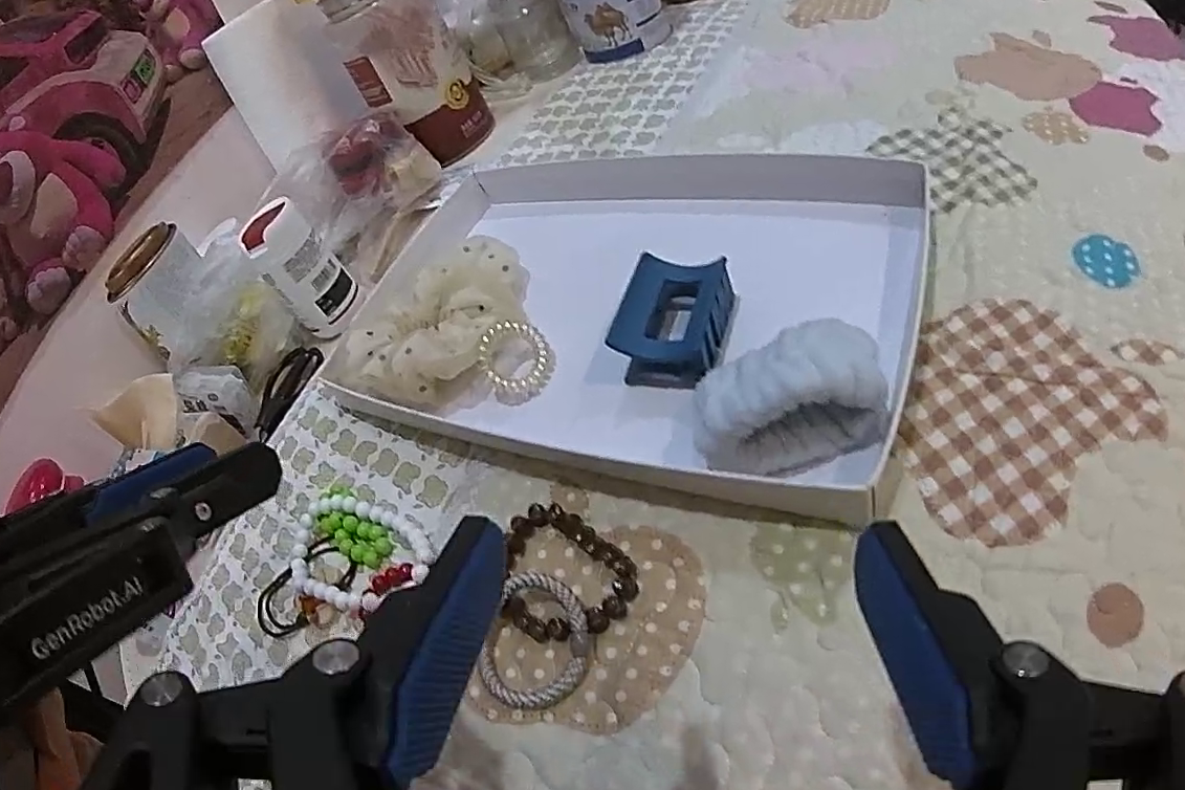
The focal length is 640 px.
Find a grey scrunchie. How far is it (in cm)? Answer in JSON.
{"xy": [805, 399], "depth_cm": 24.1}
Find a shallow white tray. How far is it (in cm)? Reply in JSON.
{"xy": [810, 234], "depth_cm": 36.3}
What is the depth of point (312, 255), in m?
0.412
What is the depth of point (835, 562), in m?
0.241
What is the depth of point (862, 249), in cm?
34.3
